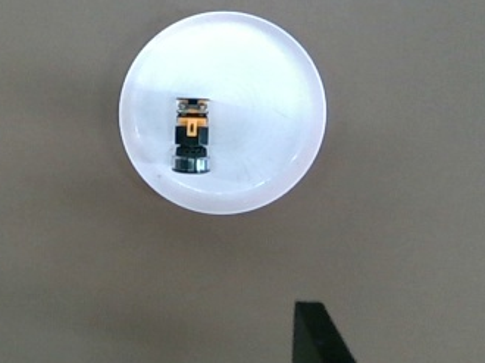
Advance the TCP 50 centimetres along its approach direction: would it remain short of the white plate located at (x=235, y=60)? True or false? False
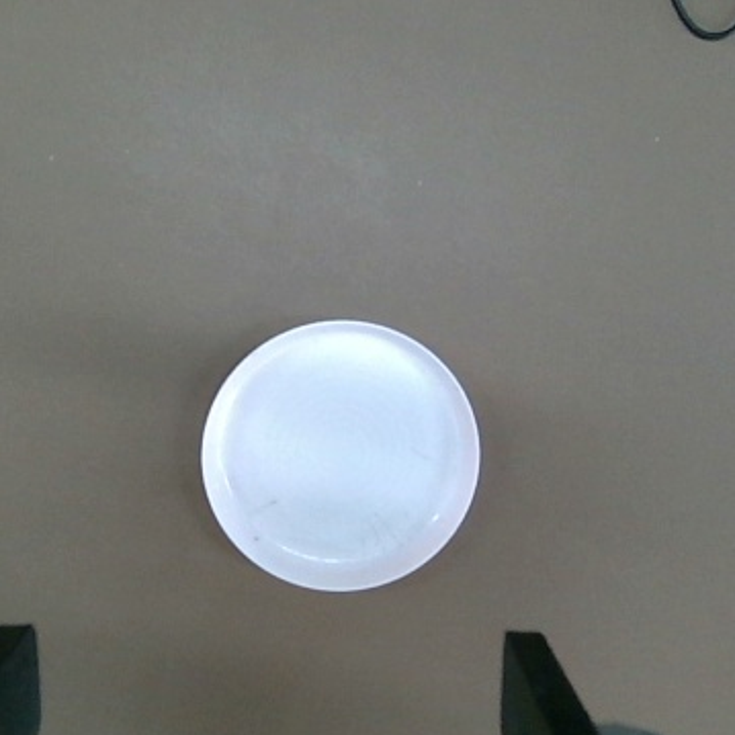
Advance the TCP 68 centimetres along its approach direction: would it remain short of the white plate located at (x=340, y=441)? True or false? False
